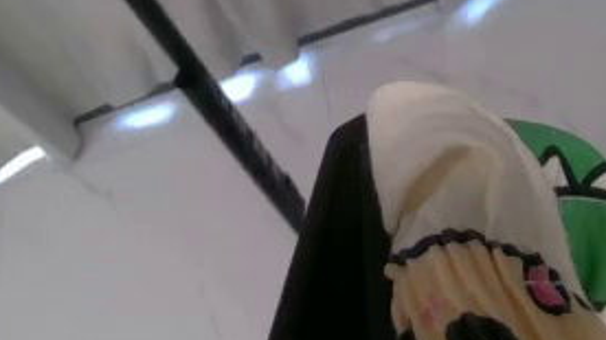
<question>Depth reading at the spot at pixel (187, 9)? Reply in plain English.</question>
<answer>About 147 centimetres.</answer>
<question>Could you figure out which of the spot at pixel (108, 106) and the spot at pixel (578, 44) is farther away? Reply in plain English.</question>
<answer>The spot at pixel (108, 106) lies farther out.</answer>
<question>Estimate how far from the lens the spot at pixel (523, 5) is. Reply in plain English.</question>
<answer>Somewhere near 147 centimetres.</answer>
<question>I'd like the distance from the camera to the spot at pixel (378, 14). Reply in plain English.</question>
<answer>It's about 155 centimetres away.</answer>
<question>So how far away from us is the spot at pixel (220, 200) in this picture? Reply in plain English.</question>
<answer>That's 148 centimetres.</answer>
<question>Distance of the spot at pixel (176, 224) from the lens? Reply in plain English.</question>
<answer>About 148 centimetres.</answer>
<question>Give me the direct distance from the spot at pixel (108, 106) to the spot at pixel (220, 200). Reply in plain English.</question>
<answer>Close to 41 centimetres.</answer>
